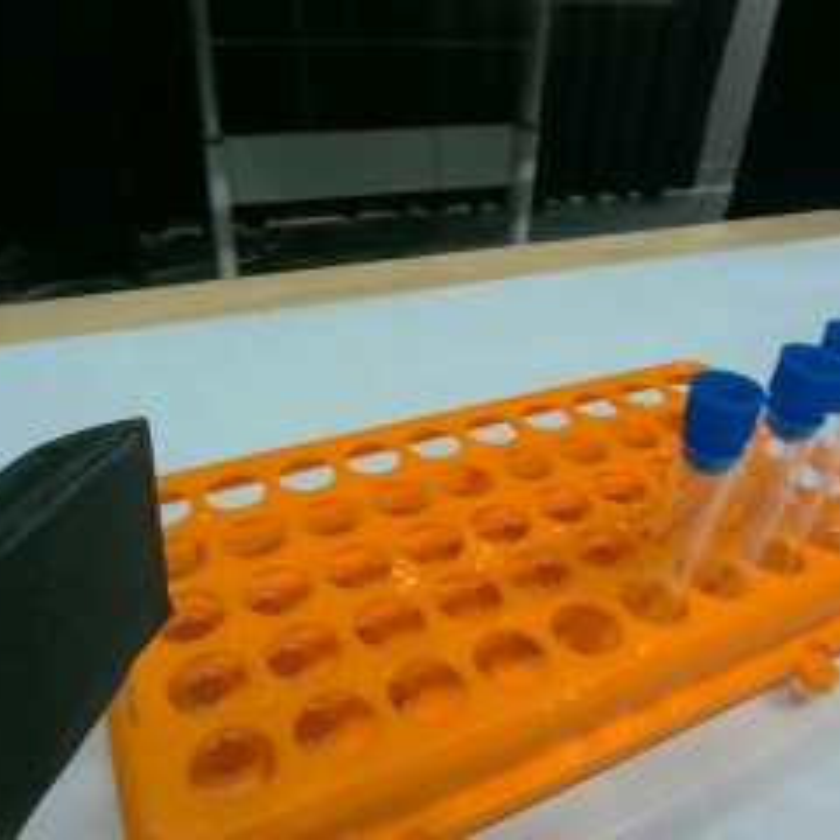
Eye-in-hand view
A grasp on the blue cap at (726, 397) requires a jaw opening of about 1.4 cm.
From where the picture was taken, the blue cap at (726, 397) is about 16.0 cm away.
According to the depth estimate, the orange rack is 18.3 cm from the camera.
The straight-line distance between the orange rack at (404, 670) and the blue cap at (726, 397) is 9.8 cm.
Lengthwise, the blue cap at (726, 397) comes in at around 2.1 cm.
